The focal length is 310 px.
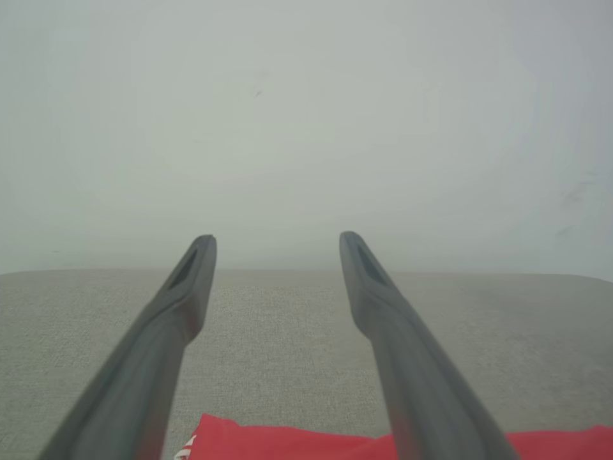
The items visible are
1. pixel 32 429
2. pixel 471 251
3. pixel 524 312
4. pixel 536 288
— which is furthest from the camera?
pixel 471 251

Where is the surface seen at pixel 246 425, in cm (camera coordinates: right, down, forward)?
(-4.9, 15.6, 25.2)

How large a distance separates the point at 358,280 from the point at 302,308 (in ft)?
1.064

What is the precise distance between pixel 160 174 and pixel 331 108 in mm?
333

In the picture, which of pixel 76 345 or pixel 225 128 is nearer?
pixel 76 345

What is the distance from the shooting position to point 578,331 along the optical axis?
41.3 centimetres

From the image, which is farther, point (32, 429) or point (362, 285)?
point (32, 429)

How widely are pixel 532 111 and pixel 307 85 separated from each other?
0.456 metres

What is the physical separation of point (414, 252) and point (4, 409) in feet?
2.271

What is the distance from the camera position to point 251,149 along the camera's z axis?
0.566 meters

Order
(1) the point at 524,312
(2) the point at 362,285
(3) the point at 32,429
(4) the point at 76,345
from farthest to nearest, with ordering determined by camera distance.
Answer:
(1) the point at 524,312, (4) the point at 76,345, (3) the point at 32,429, (2) the point at 362,285

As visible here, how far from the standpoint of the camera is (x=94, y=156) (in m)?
0.528

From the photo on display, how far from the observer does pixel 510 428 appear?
0.276 m

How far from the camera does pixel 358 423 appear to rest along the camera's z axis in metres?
0.266

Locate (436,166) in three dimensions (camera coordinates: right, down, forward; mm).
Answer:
(261, -129, 638)

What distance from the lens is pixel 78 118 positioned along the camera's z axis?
499 mm

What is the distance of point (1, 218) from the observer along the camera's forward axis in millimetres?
549

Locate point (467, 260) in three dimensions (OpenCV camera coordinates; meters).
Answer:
(0.375, 0.072, 0.751)

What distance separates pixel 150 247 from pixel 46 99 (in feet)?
1.011

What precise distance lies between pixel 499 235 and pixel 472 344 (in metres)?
0.464

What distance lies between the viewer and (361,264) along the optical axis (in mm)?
90

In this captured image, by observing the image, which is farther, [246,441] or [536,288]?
[536,288]

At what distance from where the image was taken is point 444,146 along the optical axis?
0.622 meters
